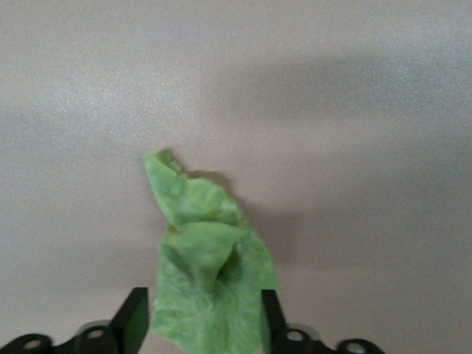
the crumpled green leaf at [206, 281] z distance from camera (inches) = 7
